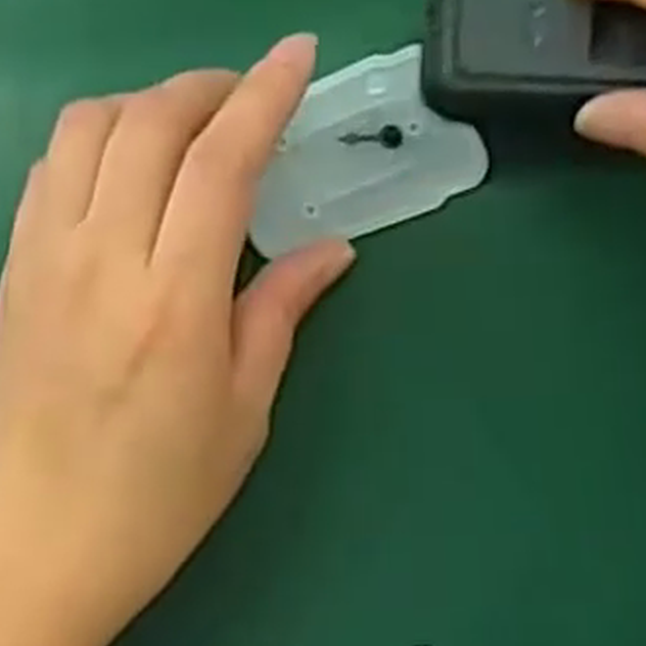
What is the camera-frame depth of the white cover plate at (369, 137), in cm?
34.8
